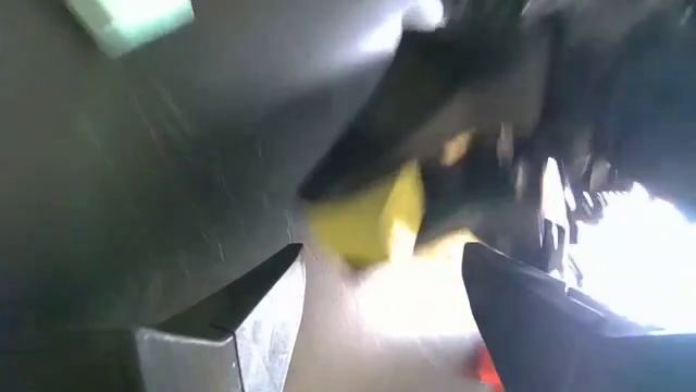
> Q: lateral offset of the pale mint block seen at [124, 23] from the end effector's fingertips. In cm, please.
7.6 to the left
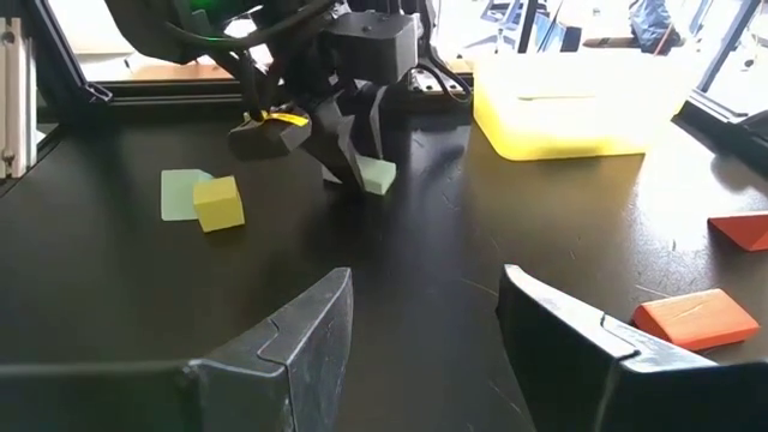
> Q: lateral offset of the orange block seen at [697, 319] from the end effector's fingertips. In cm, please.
17.3 to the right
